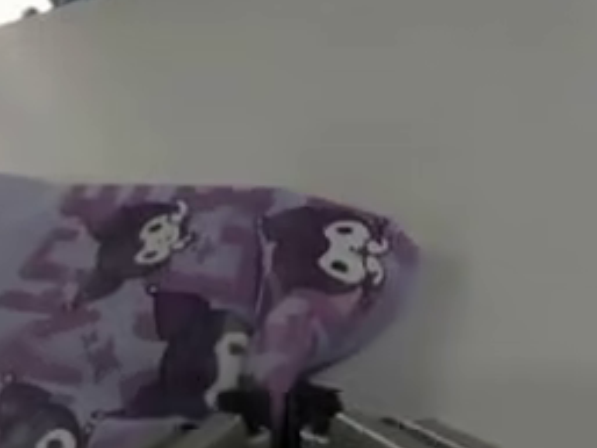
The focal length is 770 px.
Q: What distance is the spot at (407,105) from the camera at?
A: about 323 mm
Q: Can you tell how far the spot at (491,360) is from the camera?
A: about 222 mm
Q: What's the distance from my viewpoint to the spot at (386,15)?
A: about 383 mm
Q: distance camera the spot at (472,212)
A: about 267 mm
Q: Which sits closer to the camera, the spot at (558,268) or the spot at (103,15), in this frame?
A: the spot at (558,268)
Q: Between the spot at (472,212) and the spot at (491,360), what's the distance?
A: about 62 mm
